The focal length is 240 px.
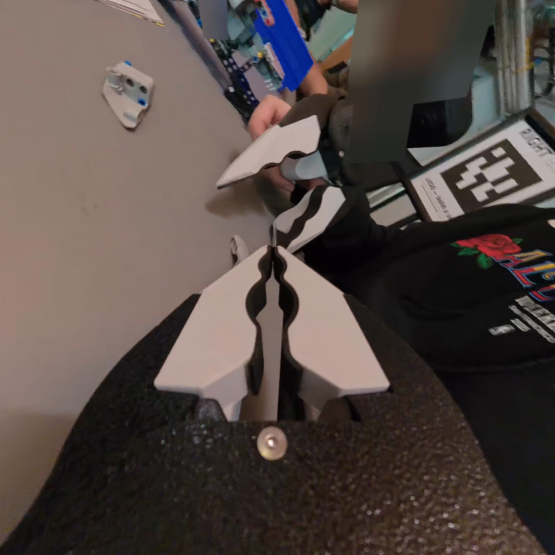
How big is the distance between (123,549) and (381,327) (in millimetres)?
78

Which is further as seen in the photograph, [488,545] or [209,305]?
[209,305]

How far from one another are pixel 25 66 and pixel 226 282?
14.6 cm

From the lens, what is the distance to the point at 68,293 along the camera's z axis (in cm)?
9.6

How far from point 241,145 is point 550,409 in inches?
13.79

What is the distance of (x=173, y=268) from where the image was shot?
0.465ft

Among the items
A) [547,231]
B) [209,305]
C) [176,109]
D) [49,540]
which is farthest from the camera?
[547,231]

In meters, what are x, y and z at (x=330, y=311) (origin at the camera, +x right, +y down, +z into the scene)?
(0.019, 0.013, 0.089)

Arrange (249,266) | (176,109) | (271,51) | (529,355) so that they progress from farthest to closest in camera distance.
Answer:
(271,51) → (176,109) → (529,355) → (249,266)

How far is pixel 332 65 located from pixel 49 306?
4.468 meters

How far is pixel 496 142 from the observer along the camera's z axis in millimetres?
636

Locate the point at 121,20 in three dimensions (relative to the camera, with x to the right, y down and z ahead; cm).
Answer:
(-12.8, -20.8, 19.4)

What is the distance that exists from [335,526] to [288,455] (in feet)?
0.041

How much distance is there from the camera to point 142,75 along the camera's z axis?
165 millimetres

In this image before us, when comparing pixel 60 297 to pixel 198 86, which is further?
pixel 198 86

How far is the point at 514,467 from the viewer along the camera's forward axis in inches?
5.64

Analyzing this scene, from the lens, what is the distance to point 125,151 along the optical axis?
0.481 ft

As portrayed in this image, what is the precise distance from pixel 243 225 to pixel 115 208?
113 mm

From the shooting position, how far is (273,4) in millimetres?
505

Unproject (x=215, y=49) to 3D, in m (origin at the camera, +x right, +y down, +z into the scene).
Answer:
(-0.074, -0.269, 0.286)

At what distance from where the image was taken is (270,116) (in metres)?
0.231

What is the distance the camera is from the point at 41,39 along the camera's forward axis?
129 mm

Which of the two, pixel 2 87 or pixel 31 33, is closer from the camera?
pixel 2 87
